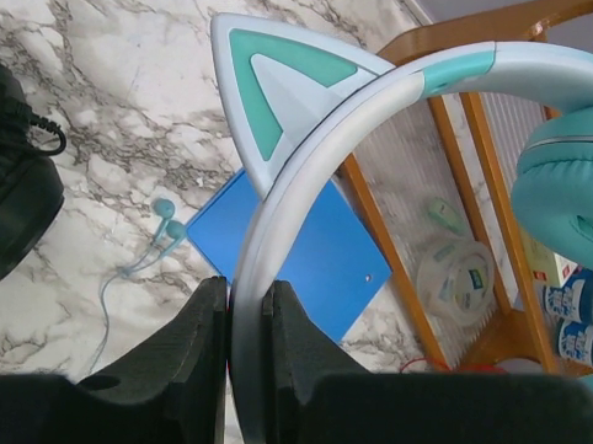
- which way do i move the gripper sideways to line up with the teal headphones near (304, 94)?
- Right
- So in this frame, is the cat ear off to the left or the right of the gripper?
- Right
